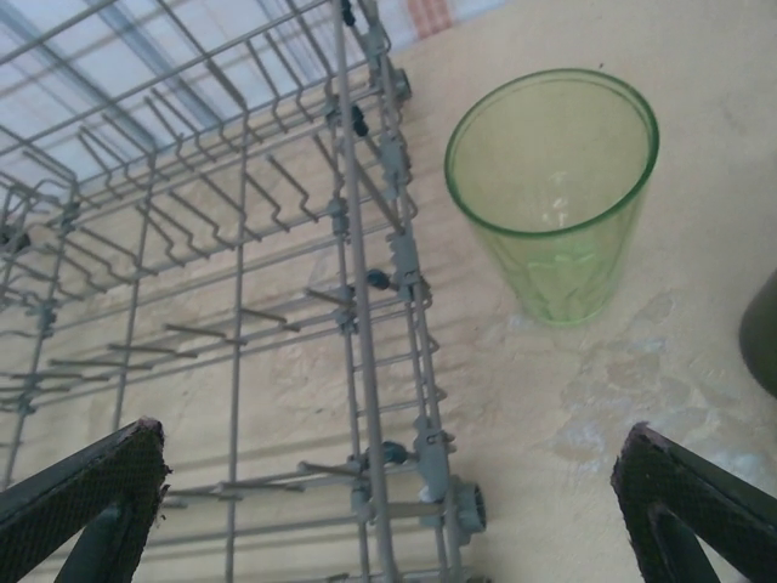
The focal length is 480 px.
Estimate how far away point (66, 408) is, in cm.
43.4
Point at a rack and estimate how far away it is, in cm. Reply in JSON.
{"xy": [192, 209], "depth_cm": 46.9}
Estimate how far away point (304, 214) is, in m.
0.42
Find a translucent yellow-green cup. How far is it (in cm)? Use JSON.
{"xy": [551, 157], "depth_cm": 23.8}
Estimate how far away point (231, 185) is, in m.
0.47
